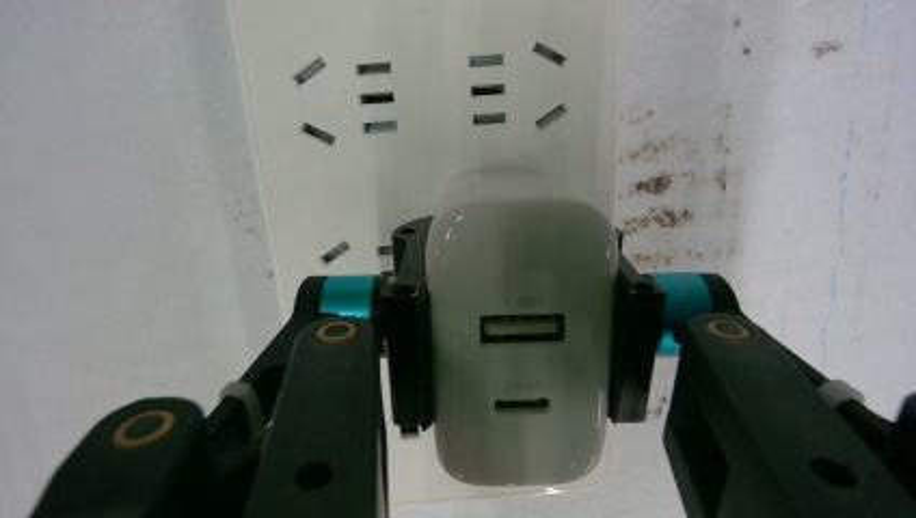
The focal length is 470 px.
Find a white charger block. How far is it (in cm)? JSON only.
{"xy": [523, 251], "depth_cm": 8.0}
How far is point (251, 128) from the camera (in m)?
0.108
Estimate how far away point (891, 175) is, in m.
0.144
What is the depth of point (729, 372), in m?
0.064
